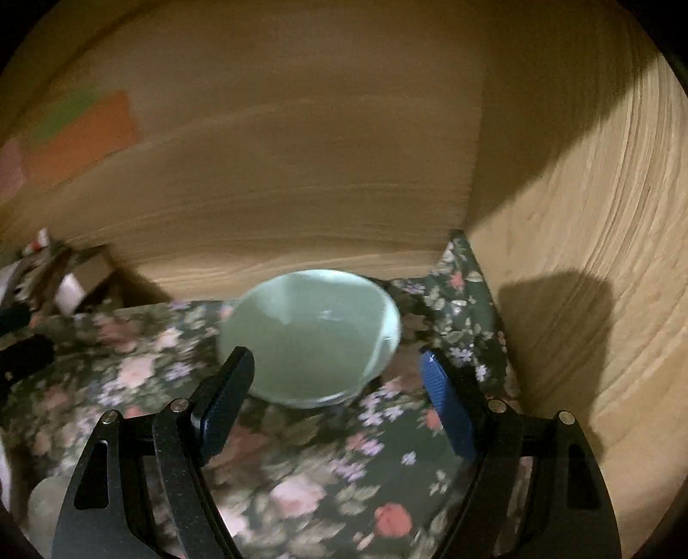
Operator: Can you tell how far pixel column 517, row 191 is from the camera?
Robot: About 15.8 centimeters
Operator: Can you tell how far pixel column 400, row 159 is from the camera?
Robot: About 21.2 centimeters
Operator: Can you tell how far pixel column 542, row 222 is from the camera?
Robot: About 13.6 centimeters
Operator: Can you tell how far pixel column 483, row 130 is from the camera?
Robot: About 18.2 centimeters
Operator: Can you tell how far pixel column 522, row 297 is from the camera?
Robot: About 16.6 centimeters
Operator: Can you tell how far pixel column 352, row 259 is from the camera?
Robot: About 28.6 centimeters
